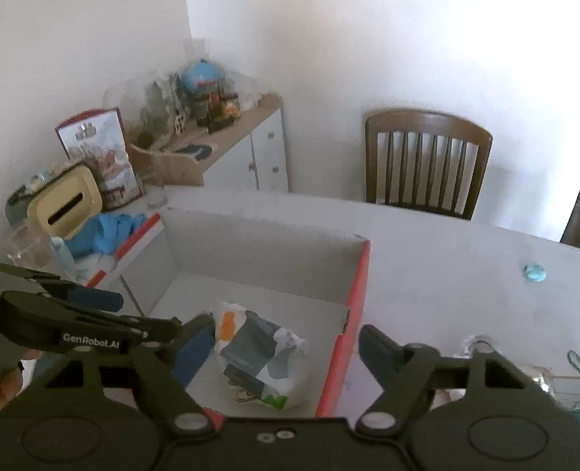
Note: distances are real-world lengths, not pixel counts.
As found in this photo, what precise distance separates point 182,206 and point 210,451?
0.610m

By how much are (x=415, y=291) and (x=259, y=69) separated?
101.5 cm

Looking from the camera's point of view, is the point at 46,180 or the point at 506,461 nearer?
the point at 506,461

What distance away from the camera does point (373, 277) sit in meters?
0.419

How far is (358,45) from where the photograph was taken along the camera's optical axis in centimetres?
92.4

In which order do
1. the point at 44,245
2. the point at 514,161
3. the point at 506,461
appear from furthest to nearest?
the point at 514,161 → the point at 44,245 → the point at 506,461

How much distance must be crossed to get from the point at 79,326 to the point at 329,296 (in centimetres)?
29.4

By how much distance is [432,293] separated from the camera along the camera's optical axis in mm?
385

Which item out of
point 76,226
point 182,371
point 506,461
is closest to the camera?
point 506,461

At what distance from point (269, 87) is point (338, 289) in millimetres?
980

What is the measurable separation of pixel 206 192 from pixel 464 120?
2.810ft

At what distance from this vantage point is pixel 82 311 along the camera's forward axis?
0.493 feet

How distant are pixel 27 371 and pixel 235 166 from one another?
2.302 feet

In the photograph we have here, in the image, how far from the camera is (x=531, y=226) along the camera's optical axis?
107.9cm

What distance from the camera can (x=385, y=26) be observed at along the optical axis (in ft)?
2.802

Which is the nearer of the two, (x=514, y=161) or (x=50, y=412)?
(x=50, y=412)

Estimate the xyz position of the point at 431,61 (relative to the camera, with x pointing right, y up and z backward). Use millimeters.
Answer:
(471, 594, -875)

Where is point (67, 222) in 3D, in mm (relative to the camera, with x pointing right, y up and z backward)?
(-439, 34, -517)

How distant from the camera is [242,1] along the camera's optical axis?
91.3 centimetres

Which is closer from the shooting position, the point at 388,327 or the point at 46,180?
the point at 388,327

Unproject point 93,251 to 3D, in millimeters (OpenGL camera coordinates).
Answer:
(-362, -23, -507)

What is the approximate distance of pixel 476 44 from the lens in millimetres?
777

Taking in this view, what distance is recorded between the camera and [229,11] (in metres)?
0.947
